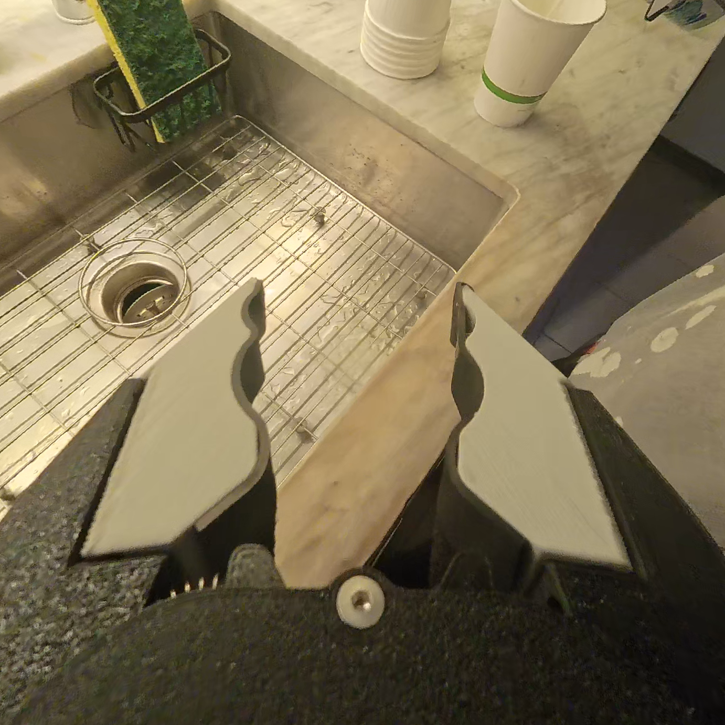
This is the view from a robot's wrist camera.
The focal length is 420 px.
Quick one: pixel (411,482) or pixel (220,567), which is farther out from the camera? It would be pixel (411,482).
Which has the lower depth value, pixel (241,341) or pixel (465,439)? Should be pixel (465,439).
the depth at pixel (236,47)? The camera is 493 mm from pixel (236,47).
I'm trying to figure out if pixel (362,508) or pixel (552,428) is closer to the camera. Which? Pixel (552,428) sits closer.
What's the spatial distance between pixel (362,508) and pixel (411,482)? About 37 mm, straight-line.
